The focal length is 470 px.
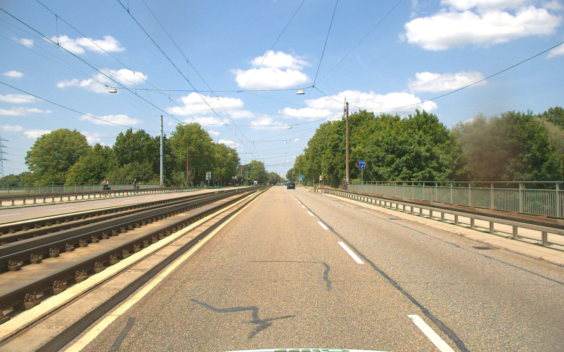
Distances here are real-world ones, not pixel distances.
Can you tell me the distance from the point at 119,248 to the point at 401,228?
28.3 feet

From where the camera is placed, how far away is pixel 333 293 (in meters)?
6.26

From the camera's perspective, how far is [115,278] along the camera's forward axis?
6564mm

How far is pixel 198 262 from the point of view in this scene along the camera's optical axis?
28.3ft

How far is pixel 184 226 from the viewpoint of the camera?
14589 mm

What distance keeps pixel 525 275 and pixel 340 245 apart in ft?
13.7

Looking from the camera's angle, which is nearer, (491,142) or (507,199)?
(507,199)

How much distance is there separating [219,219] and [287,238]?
427 cm

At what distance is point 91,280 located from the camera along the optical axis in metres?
7.09

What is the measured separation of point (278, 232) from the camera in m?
13.3

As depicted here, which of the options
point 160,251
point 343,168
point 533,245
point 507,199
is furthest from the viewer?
point 343,168

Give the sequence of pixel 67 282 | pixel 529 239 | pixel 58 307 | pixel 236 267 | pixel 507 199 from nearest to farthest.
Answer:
1. pixel 58 307
2. pixel 67 282
3. pixel 236 267
4. pixel 529 239
5. pixel 507 199

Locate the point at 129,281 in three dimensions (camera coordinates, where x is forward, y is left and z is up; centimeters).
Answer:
(638, 211, -140)

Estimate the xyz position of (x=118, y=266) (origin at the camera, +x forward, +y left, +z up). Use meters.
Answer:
(8.29, 2.93, -1.56)

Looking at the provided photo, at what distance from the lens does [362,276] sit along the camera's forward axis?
24.4ft

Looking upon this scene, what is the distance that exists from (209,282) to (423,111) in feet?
180

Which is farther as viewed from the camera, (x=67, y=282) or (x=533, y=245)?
(x=533, y=245)

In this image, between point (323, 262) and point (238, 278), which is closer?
point (238, 278)

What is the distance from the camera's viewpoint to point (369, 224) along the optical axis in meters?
16.4

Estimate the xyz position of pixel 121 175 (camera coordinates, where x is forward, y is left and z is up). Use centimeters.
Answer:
(7909, 2751, -35)

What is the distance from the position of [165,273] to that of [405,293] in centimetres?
376

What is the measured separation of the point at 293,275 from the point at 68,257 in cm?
477

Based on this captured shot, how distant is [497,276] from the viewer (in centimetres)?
764
